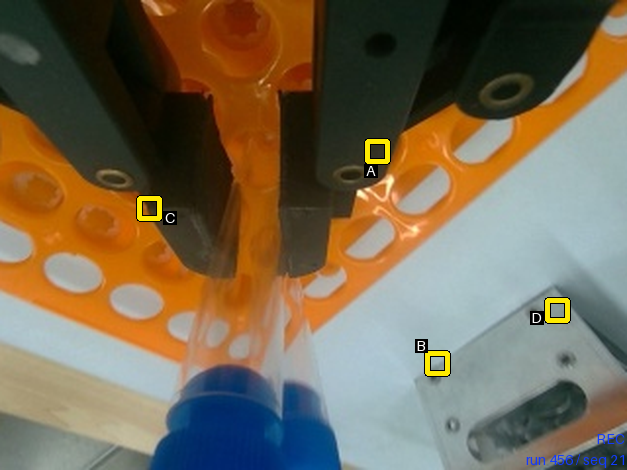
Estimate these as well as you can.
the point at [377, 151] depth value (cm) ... 6.9
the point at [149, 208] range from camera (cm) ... 7.4
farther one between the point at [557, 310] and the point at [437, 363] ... point at [437, 363]
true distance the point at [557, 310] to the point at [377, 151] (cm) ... 20.6
